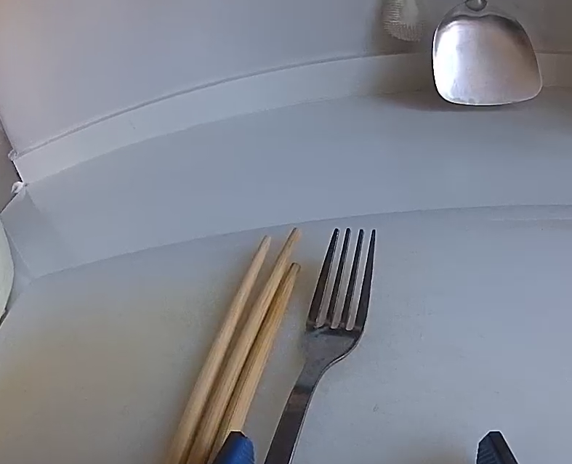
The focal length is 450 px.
Q: Which object has the greater depth, the white cutting board at 509,352 or the metal spatula at 483,47?
A: The metal spatula is further away.
Q: Which object has the greater depth, the fork at 323,368 or the surface at 269,106?
A: The surface at 269,106 is further away.
Q: Which object has the greater depth, the surface at 209,292 or the surface at 144,192?
A: The surface at 144,192 is further away.
Q: Which object has the greater depth, the surface at 69,269 or the surface at 256,149?
A: The surface at 256,149 is further away.
Q: Which object has the greater depth, the surface at 525,383 or the surface at 230,156?
A: The surface at 230,156 is further away.
Q: I'm wondering how far the metal spatula at 483,47 is from the surface at 525,383.
A: Straight line: 30.4cm.
Q: If you stretched a string from the fork at 323,368 straight to the white cutting board at 509,352, how long would it be?
A: That's roughly 6.5cm.
Q: How far is the surface at 209,292 located from the surface at 230,156?
A: Roughly 18.2cm in a straight line.
